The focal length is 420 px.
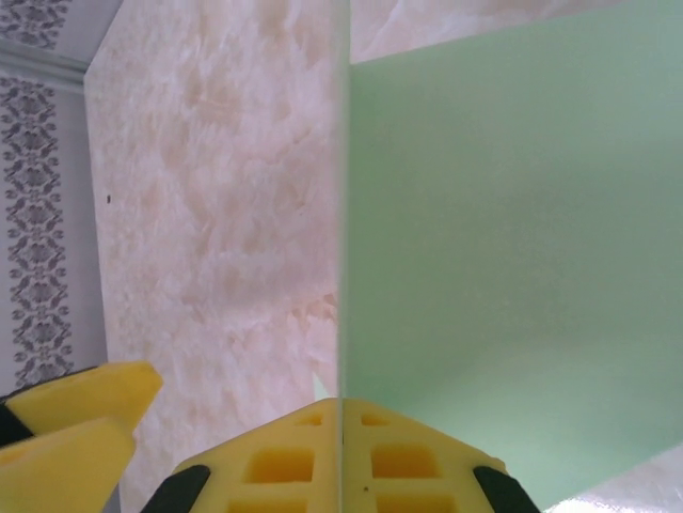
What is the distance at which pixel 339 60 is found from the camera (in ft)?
0.850

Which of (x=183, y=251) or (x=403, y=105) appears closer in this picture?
(x=403, y=105)

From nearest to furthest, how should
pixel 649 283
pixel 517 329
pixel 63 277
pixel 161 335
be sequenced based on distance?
pixel 649 283 → pixel 517 329 → pixel 161 335 → pixel 63 277

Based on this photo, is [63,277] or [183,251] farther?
[63,277]

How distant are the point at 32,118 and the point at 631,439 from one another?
793 mm

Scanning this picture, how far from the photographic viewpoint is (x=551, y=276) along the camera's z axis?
0.574ft

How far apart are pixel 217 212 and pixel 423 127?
21.2 centimetres

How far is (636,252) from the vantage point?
15.6 cm

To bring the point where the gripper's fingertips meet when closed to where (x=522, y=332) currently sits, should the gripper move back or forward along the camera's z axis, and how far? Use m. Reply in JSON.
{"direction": "forward", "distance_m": 0.088}

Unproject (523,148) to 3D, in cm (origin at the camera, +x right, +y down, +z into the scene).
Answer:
(7.9, -4.9, 18.3)

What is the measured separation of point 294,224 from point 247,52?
14.8 centimetres

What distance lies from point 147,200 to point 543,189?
16.66 inches

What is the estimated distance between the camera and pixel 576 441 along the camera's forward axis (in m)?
0.168

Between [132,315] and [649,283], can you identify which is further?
[132,315]

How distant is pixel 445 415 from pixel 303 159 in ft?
0.596

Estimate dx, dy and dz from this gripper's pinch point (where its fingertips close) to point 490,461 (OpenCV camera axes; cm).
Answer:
(2.2, -0.4, -2.9)

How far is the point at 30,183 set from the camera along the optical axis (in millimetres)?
605

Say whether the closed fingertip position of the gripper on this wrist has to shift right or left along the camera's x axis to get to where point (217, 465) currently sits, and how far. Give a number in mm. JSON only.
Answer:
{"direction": "left", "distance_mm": 20}

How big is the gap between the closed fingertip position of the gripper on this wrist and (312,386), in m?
0.199

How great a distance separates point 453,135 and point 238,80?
8.20 inches

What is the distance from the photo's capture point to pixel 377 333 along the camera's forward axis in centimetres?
22.8

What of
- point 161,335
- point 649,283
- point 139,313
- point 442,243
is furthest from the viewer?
point 139,313

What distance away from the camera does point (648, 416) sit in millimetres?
154

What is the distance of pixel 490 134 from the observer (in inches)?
7.59

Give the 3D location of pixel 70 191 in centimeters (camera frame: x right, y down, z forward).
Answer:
(-40.9, -10.4, 62.7)

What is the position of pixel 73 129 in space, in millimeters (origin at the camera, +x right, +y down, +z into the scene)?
(-419, -204, 648)

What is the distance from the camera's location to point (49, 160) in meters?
0.624
